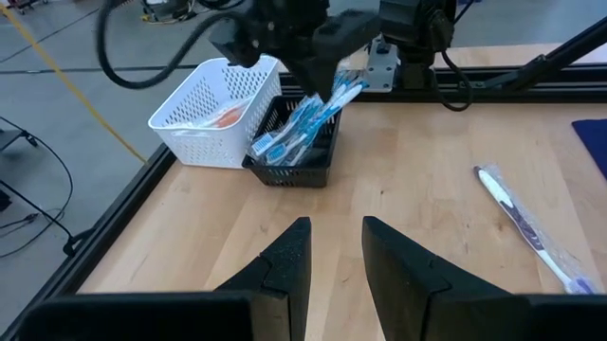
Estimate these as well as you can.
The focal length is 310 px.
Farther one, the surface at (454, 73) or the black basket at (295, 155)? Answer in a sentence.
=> Out of the surface at (454, 73) and the black basket at (295, 155), the one further from the camera is the surface at (454, 73).
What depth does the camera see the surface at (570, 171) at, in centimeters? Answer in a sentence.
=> The surface at (570, 171) has a depth from the camera of 34.6 cm.
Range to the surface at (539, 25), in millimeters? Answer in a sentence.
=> From the lens, the surface at (539, 25) is about 2226 mm away.
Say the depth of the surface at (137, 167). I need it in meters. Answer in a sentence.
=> Seen from the camera, the surface at (137, 167) lies at a depth of 1.916 m.
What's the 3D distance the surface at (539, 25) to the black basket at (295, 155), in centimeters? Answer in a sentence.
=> The distance separating the surface at (539, 25) and the black basket at (295, 155) is roughly 272.7 cm.
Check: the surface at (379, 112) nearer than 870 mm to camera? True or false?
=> true
